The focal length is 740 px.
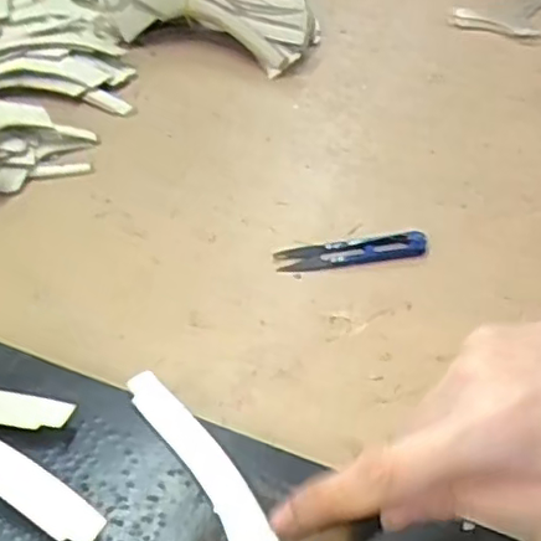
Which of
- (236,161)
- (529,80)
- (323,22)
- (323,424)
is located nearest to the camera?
(323,424)

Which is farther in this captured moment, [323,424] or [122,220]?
[122,220]

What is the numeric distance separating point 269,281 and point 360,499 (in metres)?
0.239

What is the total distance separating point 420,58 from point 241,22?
0.183m

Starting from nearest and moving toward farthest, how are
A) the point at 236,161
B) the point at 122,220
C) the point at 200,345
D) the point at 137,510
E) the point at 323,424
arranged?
the point at 137,510
the point at 323,424
the point at 200,345
the point at 122,220
the point at 236,161

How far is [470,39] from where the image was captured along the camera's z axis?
77.8cm

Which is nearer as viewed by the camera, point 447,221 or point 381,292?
point 381,292

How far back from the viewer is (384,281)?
0.473 meters

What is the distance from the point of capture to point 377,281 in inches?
18.64

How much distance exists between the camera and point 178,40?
749 mm

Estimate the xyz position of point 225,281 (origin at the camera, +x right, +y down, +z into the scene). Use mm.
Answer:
(-29, 7, 471)

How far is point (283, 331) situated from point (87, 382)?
0.120 metres

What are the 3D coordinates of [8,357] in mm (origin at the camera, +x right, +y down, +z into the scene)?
(-135, 45, 388)

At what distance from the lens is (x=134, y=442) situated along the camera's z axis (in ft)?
1.152

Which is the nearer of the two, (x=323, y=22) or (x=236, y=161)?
(x=236, y=161)

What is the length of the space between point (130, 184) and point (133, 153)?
43 mm

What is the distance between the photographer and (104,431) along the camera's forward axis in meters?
0.357

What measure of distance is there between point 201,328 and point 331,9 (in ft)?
1.668

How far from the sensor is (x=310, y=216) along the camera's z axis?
1.713ft

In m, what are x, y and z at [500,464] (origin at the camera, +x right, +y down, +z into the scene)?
(0.076, 0.064, 0.243)

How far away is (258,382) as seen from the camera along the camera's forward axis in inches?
16.27

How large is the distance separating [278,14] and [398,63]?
12.7cm

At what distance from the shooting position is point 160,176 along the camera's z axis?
554 millimetres
